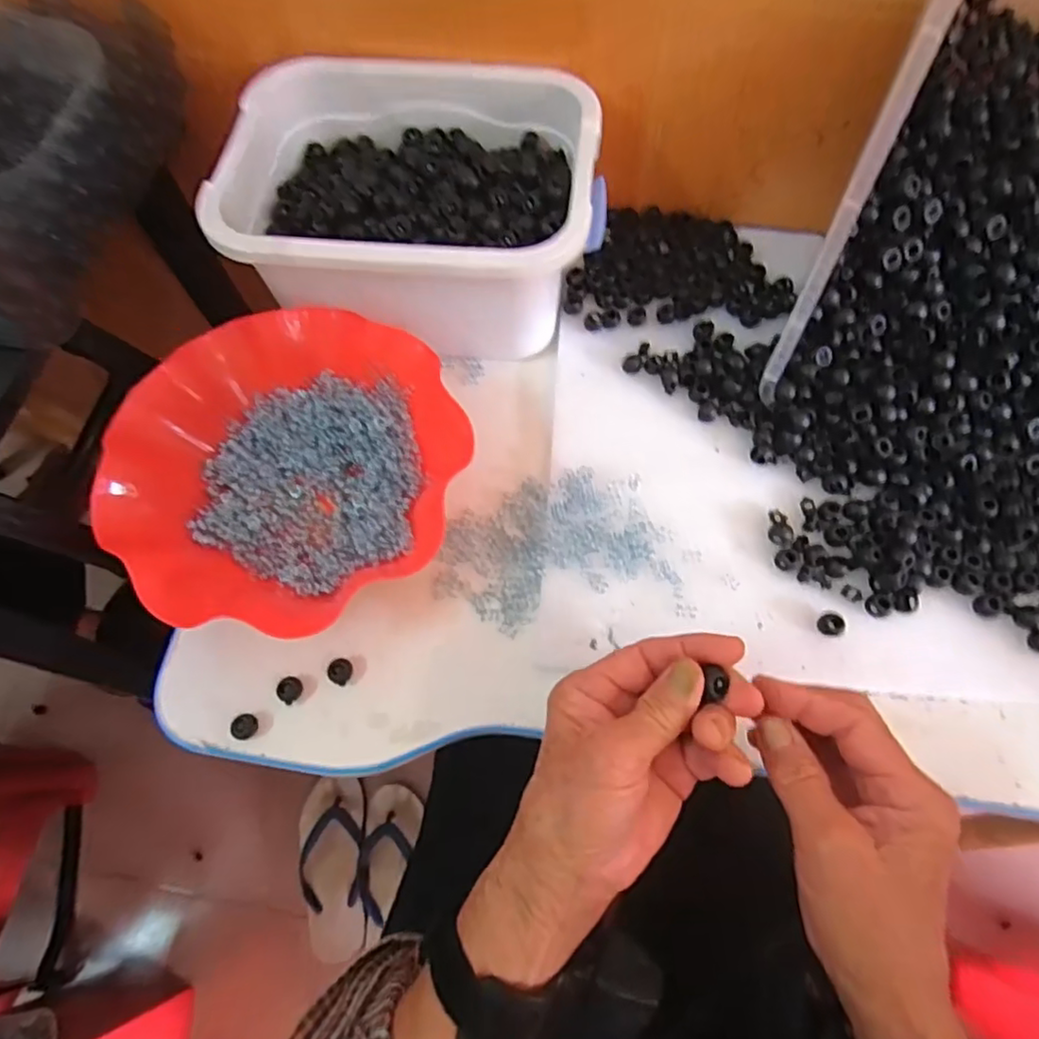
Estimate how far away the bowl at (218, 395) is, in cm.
42.0
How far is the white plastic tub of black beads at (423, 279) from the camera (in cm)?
46.8
